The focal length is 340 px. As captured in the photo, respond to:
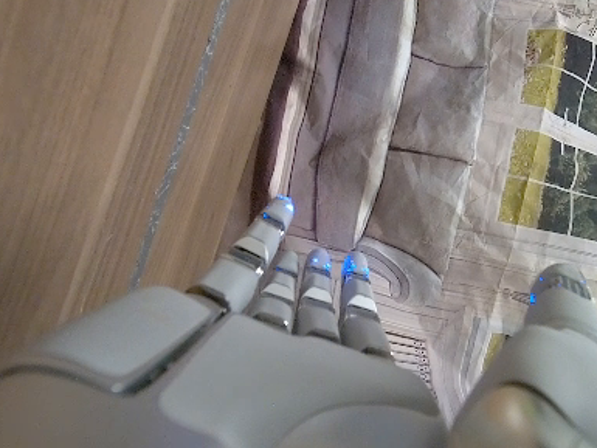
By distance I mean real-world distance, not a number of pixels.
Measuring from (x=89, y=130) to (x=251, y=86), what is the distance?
31.0 centimetres

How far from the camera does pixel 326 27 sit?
637 mm

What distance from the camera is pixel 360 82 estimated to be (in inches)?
25.14

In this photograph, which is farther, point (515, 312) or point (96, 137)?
point (515, 312)

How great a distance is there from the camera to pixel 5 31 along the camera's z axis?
16.5cm

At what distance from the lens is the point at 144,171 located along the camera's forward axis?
0.984 feet

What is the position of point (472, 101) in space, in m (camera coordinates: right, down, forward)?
(0.310, -0.200, 0.585)

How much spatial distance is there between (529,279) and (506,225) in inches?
3.94

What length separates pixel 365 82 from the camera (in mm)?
638

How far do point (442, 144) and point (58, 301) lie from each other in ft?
1.801

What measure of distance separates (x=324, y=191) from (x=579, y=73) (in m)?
0.498

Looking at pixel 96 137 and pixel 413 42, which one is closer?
pixel 96 137

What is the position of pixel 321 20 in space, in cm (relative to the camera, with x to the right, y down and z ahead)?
(4.8, -32.7, 63.8)

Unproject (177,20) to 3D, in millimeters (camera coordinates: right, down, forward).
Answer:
(-83, -134, 281)

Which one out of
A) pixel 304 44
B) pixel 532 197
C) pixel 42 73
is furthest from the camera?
pixel 304 44

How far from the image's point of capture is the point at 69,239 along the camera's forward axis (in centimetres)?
23.8

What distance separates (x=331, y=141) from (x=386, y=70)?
0.521 feet

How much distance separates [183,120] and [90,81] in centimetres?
12.1

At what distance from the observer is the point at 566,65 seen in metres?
0.561

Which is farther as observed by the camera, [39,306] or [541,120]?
[541,120]

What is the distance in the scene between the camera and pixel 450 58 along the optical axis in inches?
25.11

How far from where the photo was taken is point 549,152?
21.46 inches

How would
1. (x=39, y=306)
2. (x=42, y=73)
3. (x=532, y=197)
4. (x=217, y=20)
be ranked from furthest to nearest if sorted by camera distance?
(x=532, y=197) > (x=217, y=20) > (x=39, y=306) > (x=42, y=73)
